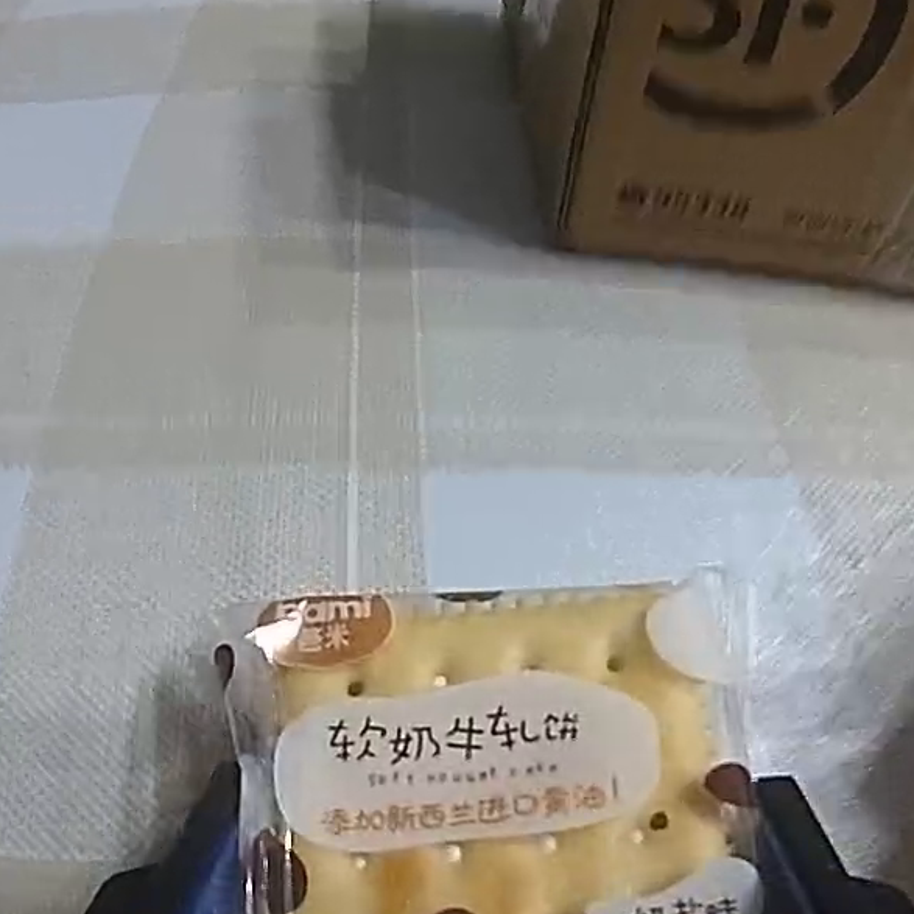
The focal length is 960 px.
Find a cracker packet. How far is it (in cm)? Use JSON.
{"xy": [497, 812], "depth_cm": 11.1}
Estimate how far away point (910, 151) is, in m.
0.20
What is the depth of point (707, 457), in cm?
19.8
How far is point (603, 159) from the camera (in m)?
0.20
